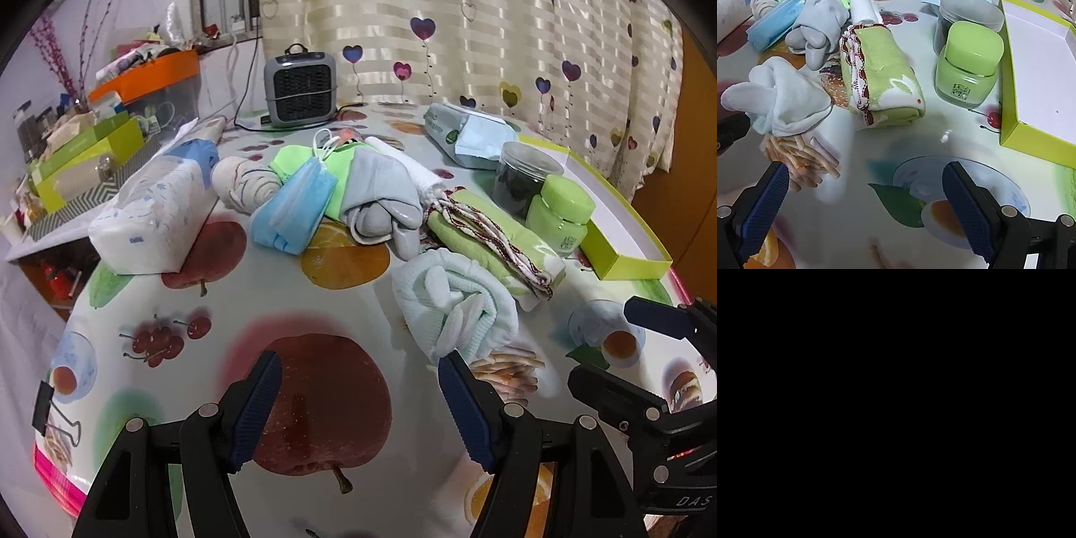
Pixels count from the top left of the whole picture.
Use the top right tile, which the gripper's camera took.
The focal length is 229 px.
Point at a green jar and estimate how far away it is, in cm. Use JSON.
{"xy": [970, 64], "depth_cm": 15.5}
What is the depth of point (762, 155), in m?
0.168
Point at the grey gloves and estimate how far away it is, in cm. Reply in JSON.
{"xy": [819, 29], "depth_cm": 21.6}
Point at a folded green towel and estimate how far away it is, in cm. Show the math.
Pixel: (881, 75)
Edge pixels: (844, 83), (912, 67)
Span in pixels = √((912 − 844)² + (83 − 67)²) = 70 px
True span ≈ 5.7 cm
Depth = focal length × true span / span in pixels = 229 × 5.7 / 70 = 18.6 cm
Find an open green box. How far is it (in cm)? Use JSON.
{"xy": [1054, 79], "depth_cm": 21.0}
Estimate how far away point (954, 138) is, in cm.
17.2
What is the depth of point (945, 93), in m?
0.190
